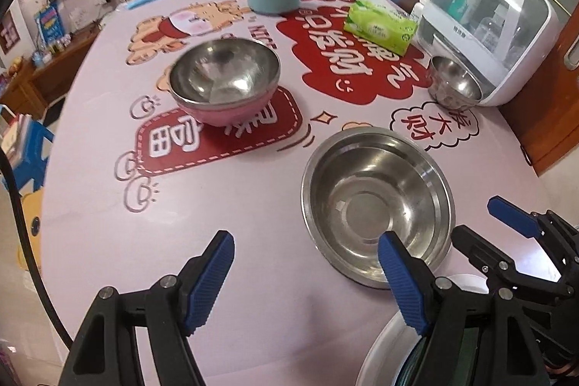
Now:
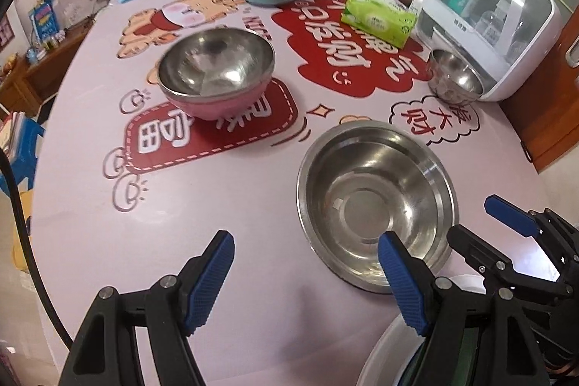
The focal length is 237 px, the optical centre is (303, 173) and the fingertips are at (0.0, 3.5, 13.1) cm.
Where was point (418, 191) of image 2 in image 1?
[416, 193]
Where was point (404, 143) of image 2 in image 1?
[403, 148]
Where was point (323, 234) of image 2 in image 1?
[326, 234]
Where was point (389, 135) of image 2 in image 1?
[387, 140]
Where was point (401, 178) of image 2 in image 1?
[400, 181]
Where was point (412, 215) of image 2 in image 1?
[411, 217]
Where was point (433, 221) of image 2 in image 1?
[431, 222]
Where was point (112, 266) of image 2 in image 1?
[120, 265]
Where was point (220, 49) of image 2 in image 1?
[228, 59]
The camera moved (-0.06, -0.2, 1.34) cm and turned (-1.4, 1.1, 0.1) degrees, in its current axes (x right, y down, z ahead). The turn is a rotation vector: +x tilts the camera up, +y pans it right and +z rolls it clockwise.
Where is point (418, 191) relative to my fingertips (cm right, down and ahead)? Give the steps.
Same point in image 1: (416, 193)
Lens distortion: small
Without the rotation = (416, 193) rotated by (1.4, -1.1, -0.1) degrees = (410, 187)
Shift in x = 410 − 418 = -8 px, too small to triangulate
Depth by eye ≈ 22.1 cm
Right of the camera ≈ 11.7 cm
Down from the camera ≈ 1.8 cm
Offset = (right, down, depth) − fingertips = (11.7, 1.8, 22.1) − (0.0, 3.5, 13.1) = (11.7, -1.7, 9.0) cm
Is that point where the fingertips would close? no
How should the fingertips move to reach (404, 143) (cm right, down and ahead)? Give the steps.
Same point in image 1: (403, 148)
Lens distortion: small
Without the rotation = (403, 148) rotated by (1.4, -1.1, -0.1) degrees = (398, 142)
Shift in x = 398 − 404 = -6 px, too small to triangulate
Depth by eye ≈ 21.4 cm
Right of the camera ≈ 9.8 cm
Down from the camera ≈ -2.9 cm
Offset = (right, down, depth) − fingertips = (9.8, -2.9, 21.4) − (0.0, 3.5, 13.1) = (9.8, -6.4, 8.3) cm
Is that point where the fingertips would close? no
